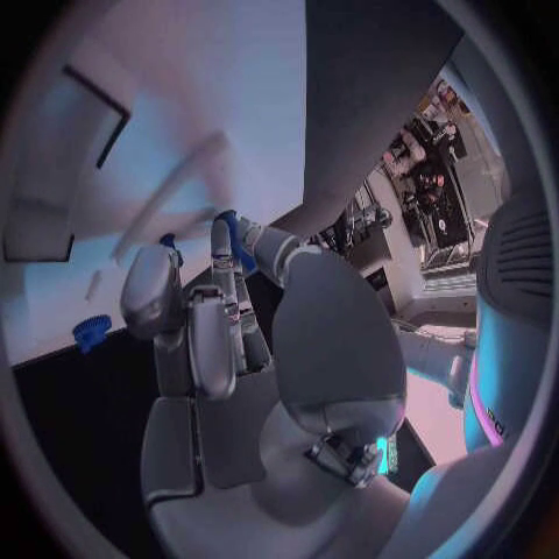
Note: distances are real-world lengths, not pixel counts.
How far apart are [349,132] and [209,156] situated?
122mm

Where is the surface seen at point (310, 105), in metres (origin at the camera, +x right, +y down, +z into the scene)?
(0.021, -0.083, 0.071)

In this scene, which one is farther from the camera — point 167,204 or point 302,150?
point 302,150

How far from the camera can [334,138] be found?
0.360 feet

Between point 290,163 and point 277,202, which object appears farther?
point 277,202

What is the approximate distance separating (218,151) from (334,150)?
116mm

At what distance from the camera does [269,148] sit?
0.296 ft

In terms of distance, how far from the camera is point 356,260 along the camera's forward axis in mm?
1431

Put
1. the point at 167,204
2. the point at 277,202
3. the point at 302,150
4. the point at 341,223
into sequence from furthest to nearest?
1. the point at 341,223
2. the point at 277,202
3. the point at 302,150
4. the point at 167,204

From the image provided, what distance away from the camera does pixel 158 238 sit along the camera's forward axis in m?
0.096

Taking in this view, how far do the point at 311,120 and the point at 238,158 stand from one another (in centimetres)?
5.4

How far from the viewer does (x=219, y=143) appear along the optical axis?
0.067 metres

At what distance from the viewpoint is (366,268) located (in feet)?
4.552

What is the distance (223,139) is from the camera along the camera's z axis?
0.066 meters

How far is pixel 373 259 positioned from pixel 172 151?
1.620 meters

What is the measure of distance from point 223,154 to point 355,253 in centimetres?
159.1

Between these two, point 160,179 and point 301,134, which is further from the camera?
point 301,134

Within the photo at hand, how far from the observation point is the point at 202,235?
0.447 feet

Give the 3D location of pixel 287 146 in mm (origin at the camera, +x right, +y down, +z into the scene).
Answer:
(8, -75, 96)

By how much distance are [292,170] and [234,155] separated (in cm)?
6.5

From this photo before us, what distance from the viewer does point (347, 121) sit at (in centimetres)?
9.5

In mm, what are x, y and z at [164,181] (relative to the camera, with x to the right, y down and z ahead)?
(-57, -41, 63)

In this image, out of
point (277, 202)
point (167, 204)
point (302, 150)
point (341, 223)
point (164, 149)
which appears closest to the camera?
point (164, 149)
